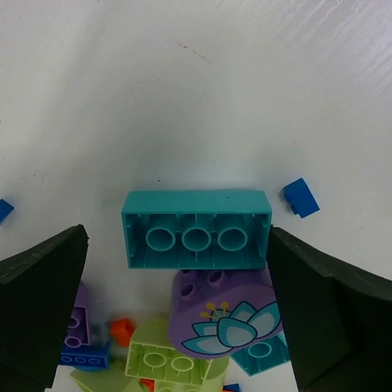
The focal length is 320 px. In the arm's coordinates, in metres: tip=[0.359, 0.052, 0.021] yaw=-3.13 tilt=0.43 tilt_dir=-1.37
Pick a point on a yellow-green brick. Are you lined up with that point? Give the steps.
Yellow-green brick: pixel (171, 362)
Spot straight below the gripper: (174, 234)
Gap right in the picture ≈ -0.004 m
Gap up in the picture ≈ -0.088 m
Picture right, in the arm's axes = (cos(yaw), sin(yaw)) = (cos(-3.13), sin(-3.13)) = (-1.000, -0.012)
Picture up, in the arm's axes = (-sin(yaw), cos(yaw)) = (0.012, -1.000)
Move = gap right · picture right + gap up · picture up = -0.004 · (-1.000, -0.012) + (-0.088) · (0.012, -1.000) = (0.003, 0.088) m
Goal = tip + move = (0.359, 0.052) + (0.003, 0.088) = (0.362, 0.140) m
Length of the move = √(0.003² + 0.088²) = 0.088 m
Lined up (within 0.02 m)? 0.088 ≥ 0.02, so no
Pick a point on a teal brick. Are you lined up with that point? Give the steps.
Teal brick: pixel (196, 241)
Spot straight below the gripper: (174, 234)
Gap right in the picture ≈ 0.011 m
Gap up in the picture ≈ 0.001 m
Picture right, in the arm's axes = (cos(yaw), sin(yaw)) = (cos(-3.13), sin(-3.13)) = (-1.000, -0.012)
Picture up, in the arm's axes = (-sin(yaw), cos(yaw)) = (0.012, -1.000)
Move = gap right · picture right + gap up · picture up = 0.011 · (-1.000, -0.012) + 0.001 · (0.012, -1.000) = (-0.011, -0.001) m
Goal = tip + move = (0.359, 0.052) + (-0.011, -0.001) = (0.348, 0.051) m
Length of the move = √((-0.011)² + (-0.001)²) = 0.011 m
Lined up (within 0.02 m)? 0.011 < 0.02, so yes
